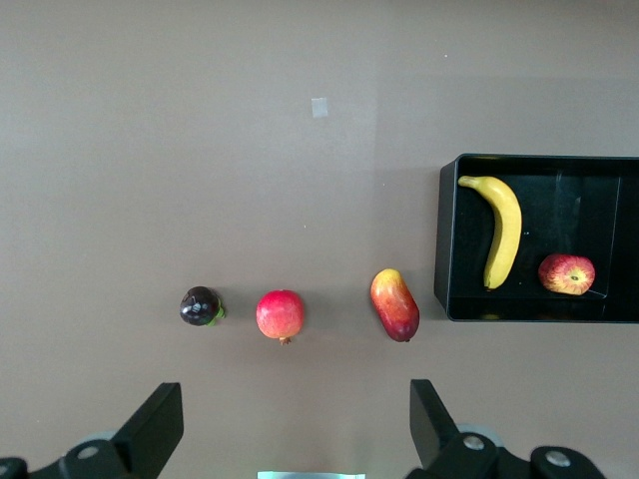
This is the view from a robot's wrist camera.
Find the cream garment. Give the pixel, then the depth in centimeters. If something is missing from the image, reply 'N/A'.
N/A
Judge whether the pomegranate lies more than 40 centimeters away from the camera. If something is missing from the image, reply 'N/A'.
Yep.
